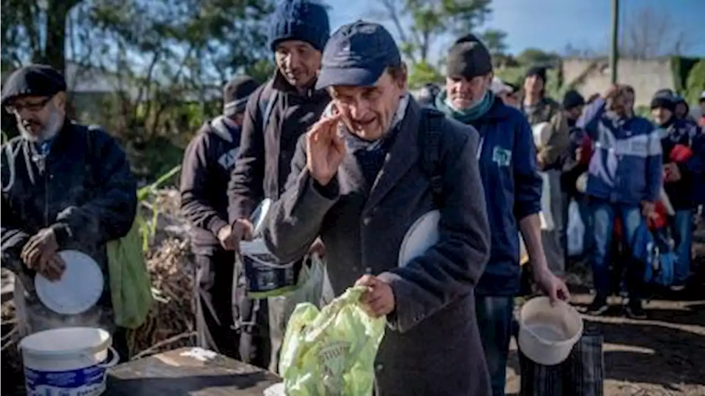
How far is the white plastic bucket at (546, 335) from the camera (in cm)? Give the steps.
Edge pixels: (548, 297), (548, 365)
True span ≈ 29.1 cm
Apparent span = 365 - 297 = 68 px
Focal length ≈ 790 px
Distance = focal length × true span / apparent span = 790 × 29.1 / 68 = 338.1 cm
